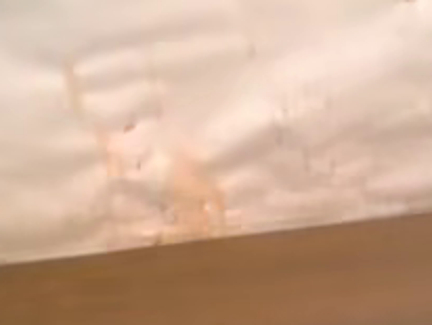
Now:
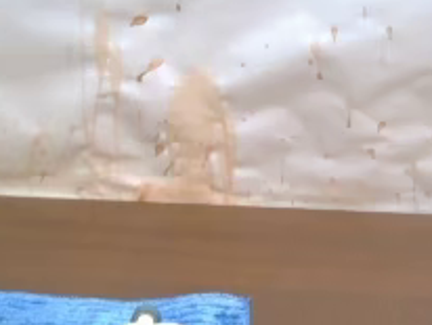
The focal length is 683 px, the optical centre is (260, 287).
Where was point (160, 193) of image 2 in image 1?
[171, 237]
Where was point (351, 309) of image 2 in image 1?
out of view
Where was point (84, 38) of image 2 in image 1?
[90, 147]
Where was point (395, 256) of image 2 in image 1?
[358, 275]
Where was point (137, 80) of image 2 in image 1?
[137, 168]
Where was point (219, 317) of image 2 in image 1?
out of view
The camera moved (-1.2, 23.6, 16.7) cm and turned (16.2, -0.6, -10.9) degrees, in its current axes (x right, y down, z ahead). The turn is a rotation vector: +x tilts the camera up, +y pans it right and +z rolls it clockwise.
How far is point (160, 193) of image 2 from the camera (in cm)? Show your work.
Same point in image 1: (171, 237)
Lens distortion: small
Without the rotation = (171, 237) rotated by (-16.2, 0.6, 10.9) degrees = (170, 415)
Parallax in y = 415 − 193 = 222 px
Pixels from centre = 415 − 287 = 128 px
Depth = (focal length × move down − pixels from centre × move ahead) ÷ parallax = (683 × 23.6 − 128 × 16.7) ÷ 222 = (16118.8 − 2137.6) ÷ 222 = 13981.2 ÷ 222 = 63.0 cm
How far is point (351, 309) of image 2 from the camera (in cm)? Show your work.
Same point in image 1: out of view, so can't triangulate
Estimated depth ≈ 47.1 cm
